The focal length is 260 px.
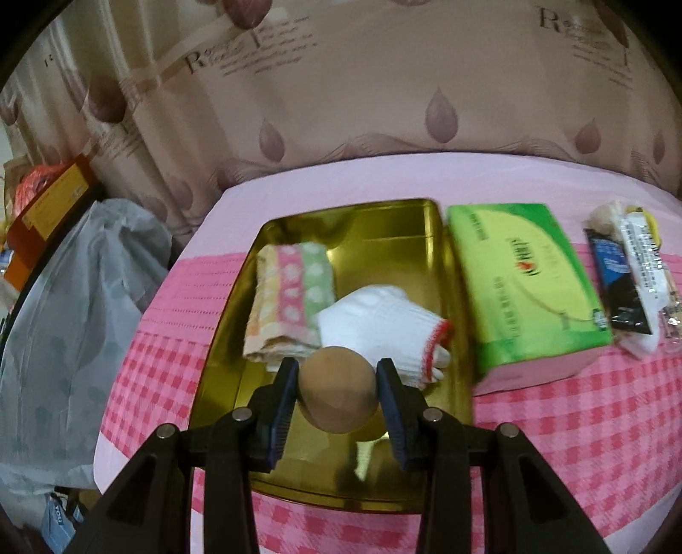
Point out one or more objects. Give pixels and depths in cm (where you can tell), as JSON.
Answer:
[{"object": "gold tin tray", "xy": [431, 222], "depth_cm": 22.6}, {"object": "grey plastic bag", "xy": [77, 320]}, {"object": "red cuff", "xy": [430, 352], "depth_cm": 13.6}, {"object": "tan egg-shaped sponge", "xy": [338, 391], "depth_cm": 10.2}, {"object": "green tissue pack", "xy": [524, 290], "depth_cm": 12.0}, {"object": "folded pastel cloth", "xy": [292, 298], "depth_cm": 20.2}]

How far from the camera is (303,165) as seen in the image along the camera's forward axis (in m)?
0.42

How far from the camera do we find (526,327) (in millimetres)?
109

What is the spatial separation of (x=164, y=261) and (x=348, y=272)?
761 millimetres

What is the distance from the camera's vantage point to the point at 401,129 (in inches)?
13.03

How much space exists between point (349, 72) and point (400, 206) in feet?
0.79

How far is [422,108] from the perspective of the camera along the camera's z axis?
295 millimetres

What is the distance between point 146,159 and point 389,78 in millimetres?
465

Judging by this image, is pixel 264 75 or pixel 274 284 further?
pixel 264 75

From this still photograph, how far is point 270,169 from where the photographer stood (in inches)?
17.44

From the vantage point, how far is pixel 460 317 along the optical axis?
0.14 meters

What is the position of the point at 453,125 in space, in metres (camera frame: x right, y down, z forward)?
(0.174, -0.251, 0.304)

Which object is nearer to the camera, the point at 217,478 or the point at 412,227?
the point at 217,478

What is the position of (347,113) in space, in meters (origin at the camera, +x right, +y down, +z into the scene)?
(0.016, -0.271, 0.327)

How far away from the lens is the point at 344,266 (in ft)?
0.83

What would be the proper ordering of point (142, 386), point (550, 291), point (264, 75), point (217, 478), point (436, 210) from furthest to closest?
point (264, 75) > point (142, 386) > point (436, 210) > point (550, 291) > point (217, 478)

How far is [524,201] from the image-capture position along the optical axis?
0.812 feet

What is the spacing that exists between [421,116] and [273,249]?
0.973 feet
